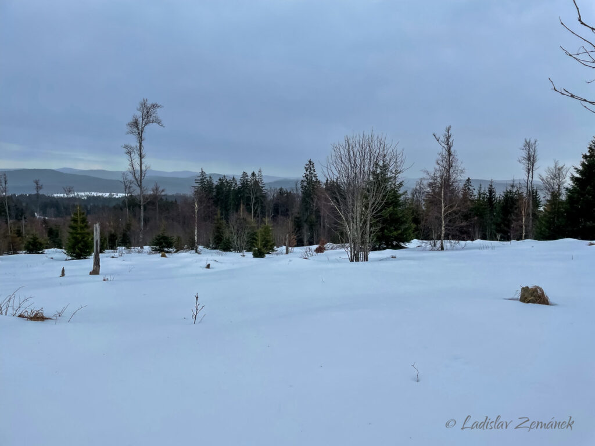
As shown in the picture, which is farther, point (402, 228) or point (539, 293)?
point (402, 228)

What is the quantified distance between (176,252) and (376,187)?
19396 mm

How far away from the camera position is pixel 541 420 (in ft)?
6.21

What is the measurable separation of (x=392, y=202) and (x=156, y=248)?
17710mm

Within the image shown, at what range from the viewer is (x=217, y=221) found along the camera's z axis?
3180cm

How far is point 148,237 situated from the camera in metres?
39.8

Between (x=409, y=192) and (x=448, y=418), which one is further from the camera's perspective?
(x=409, y=192)

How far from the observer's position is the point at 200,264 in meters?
13.8

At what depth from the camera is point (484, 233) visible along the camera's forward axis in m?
38.8

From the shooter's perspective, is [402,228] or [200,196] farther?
[200,196]

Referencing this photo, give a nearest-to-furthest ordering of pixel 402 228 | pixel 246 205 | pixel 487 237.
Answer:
1. pixel 402 228
2. pixel 487 237
3. pixel 246 205

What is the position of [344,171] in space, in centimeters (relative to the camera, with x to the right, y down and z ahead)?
(151, -168, 1042)

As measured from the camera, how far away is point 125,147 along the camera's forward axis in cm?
2297

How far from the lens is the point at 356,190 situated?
33.5 ft

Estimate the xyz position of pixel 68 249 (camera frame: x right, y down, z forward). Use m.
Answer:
(-14.55, 1.68, 20.47)

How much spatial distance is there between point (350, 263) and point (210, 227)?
32.7 m

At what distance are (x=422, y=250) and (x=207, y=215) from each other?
38356 millimetres

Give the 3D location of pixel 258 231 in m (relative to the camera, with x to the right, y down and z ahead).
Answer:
(-2.95, 0.64, 24.61)

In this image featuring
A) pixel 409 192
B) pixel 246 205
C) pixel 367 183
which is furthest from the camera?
pixel 246 205

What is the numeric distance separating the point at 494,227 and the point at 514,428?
129 ft

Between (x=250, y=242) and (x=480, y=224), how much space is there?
91.3 ft

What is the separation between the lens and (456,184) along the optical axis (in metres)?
20.0

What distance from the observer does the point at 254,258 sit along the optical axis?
56.0 ft
